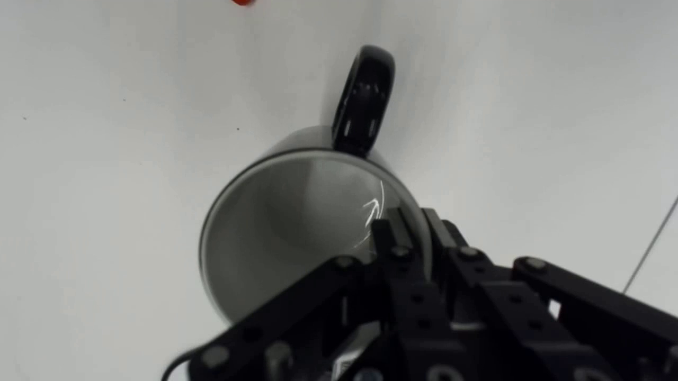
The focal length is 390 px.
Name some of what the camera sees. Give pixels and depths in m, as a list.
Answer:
- cup (286,211): 0.232 m

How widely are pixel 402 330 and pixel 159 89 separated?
0.976 feet

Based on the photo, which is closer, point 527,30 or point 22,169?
point 527,30

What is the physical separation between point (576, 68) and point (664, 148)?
0.308 feet

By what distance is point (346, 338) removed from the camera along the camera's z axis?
0.121 m

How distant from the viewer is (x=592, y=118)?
28.6 centimetres

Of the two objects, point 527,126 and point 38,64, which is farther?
point 38,64

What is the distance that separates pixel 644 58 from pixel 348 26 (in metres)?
0.206

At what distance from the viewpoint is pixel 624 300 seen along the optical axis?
10.6cm

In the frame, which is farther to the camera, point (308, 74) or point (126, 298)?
point (126, 298)

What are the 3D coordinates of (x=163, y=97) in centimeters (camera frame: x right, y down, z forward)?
(-14.2, -7.7, 31.4)

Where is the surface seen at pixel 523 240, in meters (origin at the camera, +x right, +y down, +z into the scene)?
(0.155, 0.041, 0.328)

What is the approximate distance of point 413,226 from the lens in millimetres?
150

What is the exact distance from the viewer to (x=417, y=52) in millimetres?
281

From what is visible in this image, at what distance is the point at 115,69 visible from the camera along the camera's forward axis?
309mm

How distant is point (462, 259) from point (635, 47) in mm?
246

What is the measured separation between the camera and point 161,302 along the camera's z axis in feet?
1.303

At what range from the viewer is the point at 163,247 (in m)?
0.370
